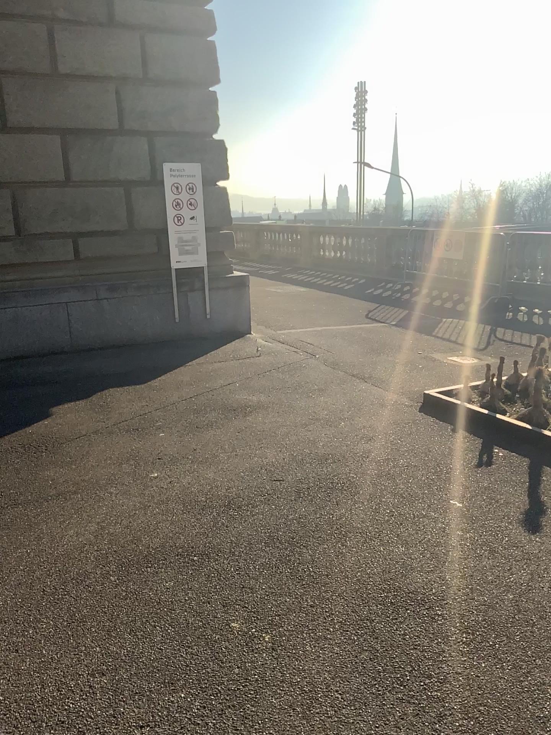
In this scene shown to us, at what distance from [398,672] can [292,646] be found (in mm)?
369

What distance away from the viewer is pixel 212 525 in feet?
9.80

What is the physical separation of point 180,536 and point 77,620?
0.68m

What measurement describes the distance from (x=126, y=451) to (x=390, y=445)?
1.72m

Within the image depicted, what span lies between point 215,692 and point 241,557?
2.61 feet

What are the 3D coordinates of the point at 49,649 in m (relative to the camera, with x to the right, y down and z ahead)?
(-0.79, 1.01, 2.14)

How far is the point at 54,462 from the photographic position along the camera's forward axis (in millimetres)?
3719

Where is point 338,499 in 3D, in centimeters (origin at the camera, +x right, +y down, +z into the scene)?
(34, 74, 324)

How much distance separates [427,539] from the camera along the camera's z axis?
2.82 metres

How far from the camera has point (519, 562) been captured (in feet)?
8.61

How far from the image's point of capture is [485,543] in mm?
2801

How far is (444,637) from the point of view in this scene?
216 centimetres

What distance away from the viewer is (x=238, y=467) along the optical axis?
3.66m

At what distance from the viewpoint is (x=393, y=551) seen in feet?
8.95

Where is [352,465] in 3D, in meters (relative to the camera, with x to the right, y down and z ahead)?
(0.48, 0.64, 3.71)

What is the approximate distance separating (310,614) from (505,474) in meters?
1.77

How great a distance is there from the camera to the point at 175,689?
6.39 ft

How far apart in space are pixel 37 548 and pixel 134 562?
0.50 m
